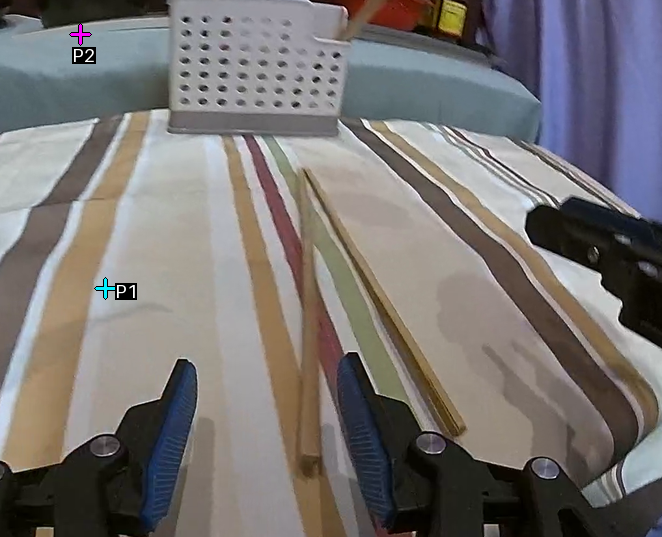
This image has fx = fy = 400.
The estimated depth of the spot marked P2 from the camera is 0.419 m.
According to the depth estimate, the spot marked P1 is 0.170 m from the camera.
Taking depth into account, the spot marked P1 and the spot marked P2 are 0.497 m apart.
